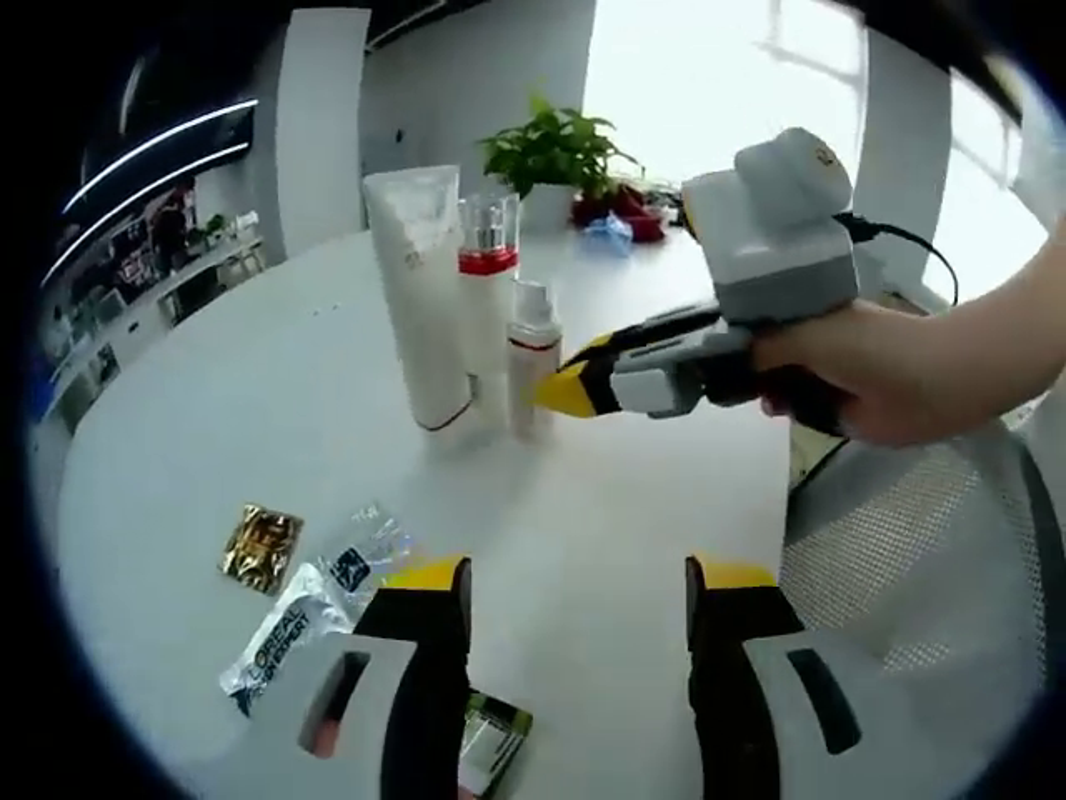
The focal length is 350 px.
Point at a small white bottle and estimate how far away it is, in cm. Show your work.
Location: (535, 332)
Edge pixels: (508, 360), (560, 360)
Apparent span = 560 - 508 = 52 px
Physical span ≈ 3.2 cm
Depth = focal length × physical span / apparent span = 350 × 3.2 / 52 = 21.5 cm
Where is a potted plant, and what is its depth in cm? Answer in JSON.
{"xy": [553, 157], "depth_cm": 64.9}
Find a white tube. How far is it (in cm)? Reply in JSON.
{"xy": [412, 204], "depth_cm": 13.6}
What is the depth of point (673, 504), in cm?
22.7
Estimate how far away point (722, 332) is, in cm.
13.7
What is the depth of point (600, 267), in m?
0.601
